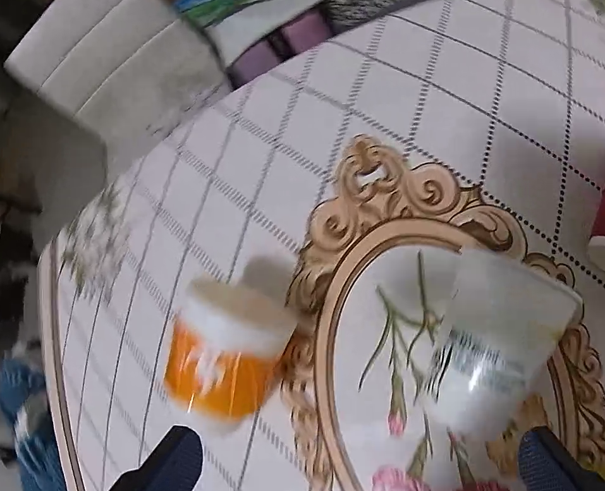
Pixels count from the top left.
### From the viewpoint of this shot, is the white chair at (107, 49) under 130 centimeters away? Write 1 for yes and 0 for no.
1

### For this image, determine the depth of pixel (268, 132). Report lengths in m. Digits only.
0.330

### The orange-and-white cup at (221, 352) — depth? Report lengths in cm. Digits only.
20.8

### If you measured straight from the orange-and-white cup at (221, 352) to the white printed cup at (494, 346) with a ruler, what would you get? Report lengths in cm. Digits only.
14.3

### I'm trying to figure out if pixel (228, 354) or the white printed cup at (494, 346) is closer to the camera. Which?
white printed cup at (494, 346)

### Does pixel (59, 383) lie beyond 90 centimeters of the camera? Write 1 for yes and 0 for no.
0

